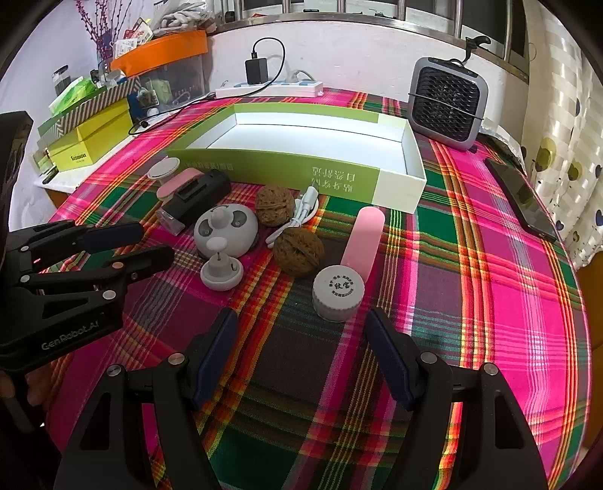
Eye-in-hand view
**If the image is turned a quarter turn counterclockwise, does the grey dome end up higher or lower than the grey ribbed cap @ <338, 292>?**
Lower.

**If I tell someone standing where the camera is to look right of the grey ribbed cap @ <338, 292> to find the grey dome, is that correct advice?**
No.

